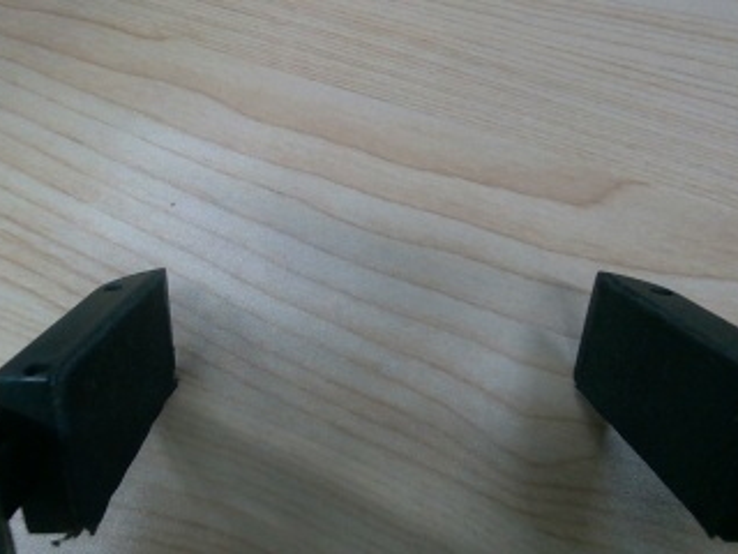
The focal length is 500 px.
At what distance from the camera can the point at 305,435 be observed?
94 millimetres

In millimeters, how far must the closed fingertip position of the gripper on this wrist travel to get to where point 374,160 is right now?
40

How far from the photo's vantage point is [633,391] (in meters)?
0.08

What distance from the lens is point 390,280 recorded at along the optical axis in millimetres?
111

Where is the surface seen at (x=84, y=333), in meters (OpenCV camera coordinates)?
(-0.037, 0.007, 0.062)

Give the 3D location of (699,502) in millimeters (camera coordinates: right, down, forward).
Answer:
(43, 30, 70)

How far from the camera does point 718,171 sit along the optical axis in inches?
5.16

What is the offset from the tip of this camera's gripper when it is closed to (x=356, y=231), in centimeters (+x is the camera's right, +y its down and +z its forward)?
(-0.2, -1.9, 0.3)

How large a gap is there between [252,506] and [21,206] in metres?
0.09

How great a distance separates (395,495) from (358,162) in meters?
0.08

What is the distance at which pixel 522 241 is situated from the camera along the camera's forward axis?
118mm

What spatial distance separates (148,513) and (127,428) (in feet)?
0.09

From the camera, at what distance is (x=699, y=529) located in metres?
0.09

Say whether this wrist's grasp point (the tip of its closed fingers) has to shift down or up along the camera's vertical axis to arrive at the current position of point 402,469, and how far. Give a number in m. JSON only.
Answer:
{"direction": "down", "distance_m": 0.027}

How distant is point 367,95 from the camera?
0.14m

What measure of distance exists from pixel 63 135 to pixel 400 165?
0.289 ft

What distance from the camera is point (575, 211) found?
0.12 m

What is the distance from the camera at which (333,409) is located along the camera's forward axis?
0.318ft

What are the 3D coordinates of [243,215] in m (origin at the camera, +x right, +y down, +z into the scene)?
(-0.030, -0.014, 0.116)

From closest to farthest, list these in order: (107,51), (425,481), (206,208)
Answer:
(425,481) → (206,208) → (107,51)

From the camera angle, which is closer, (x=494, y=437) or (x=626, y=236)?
(x=494, y=437)

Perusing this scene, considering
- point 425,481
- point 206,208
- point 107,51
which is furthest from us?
point 107,51

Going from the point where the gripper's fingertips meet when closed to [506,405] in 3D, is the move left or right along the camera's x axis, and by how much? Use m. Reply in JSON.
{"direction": "right", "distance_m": 0.028}

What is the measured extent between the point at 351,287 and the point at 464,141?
0.167 ft

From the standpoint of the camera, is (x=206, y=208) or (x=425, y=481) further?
(x=206, y=208)

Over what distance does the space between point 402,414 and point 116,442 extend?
52 mm

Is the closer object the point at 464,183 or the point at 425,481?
the point at 425,481
